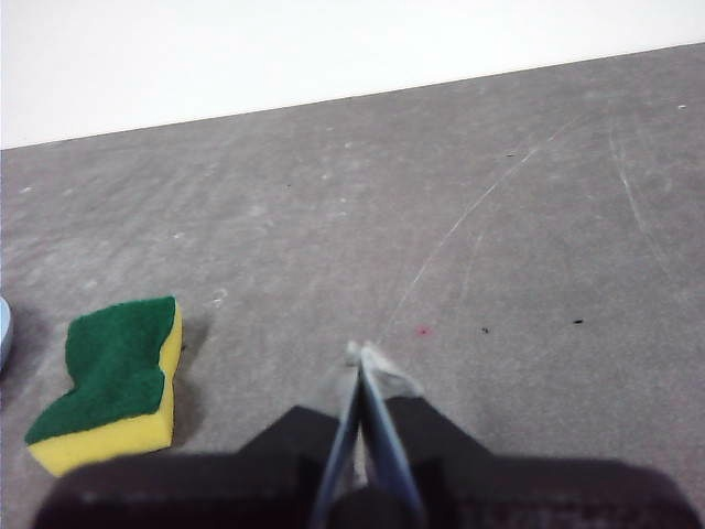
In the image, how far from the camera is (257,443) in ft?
0.27

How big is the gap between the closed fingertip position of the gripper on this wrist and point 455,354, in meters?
0.16

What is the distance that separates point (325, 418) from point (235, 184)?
48.8cm

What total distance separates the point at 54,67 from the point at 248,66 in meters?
0.30

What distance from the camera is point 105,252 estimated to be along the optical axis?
1.516 ft

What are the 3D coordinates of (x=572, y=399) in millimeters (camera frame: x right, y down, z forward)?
(105, 68, 248)

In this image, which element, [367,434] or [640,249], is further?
[640,249]

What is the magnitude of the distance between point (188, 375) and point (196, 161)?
391mm

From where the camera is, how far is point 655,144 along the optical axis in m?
0.45

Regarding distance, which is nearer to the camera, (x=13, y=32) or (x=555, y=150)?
(x=555, y=150)

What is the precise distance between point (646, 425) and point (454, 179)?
286 mm

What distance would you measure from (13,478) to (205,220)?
10.65 inches

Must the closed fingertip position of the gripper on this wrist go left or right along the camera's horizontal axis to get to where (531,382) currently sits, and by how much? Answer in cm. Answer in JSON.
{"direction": "right", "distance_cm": 8.9}

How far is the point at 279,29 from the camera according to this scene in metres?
0.71

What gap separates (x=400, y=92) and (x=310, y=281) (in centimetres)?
46.2

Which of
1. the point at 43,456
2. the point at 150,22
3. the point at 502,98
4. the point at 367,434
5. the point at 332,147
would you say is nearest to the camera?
the point at 367,434

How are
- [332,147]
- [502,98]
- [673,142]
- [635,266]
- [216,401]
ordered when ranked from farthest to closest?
[502,98]
[332,147]
[673,142]
[635,266]
[216,401]

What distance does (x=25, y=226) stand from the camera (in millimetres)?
546

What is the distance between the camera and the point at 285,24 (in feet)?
2.31

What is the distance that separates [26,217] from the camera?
567 millimetres

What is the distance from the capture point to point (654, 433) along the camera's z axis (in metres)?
0.23

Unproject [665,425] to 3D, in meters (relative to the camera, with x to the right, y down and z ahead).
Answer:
(0.139, 0.075, 0.228)

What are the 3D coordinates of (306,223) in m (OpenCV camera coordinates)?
(-0.049, -0.036, 0.446)

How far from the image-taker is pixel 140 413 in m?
0.24

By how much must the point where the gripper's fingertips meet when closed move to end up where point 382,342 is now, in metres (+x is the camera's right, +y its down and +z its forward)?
(0.013, 0.023, 0.171)

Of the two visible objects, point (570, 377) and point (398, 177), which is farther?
point (398, 177)

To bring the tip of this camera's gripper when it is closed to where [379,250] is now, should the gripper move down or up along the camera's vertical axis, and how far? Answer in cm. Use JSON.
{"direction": "up", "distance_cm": 3.6}
